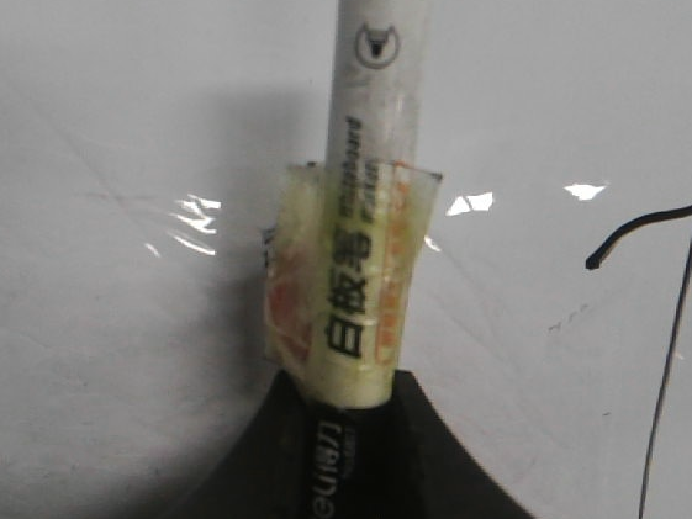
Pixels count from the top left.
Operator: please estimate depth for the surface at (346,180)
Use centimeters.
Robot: That's 8.9 cm.
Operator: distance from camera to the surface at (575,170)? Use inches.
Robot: It's roughly 6.4 in from the lens.
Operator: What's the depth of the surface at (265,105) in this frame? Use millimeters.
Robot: Depth: 131 mm.
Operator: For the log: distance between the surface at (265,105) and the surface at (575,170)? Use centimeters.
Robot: Approximately 8.5 cm.
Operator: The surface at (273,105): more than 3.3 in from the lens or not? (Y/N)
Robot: Y
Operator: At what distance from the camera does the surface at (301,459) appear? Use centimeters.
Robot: 8.8 cm.
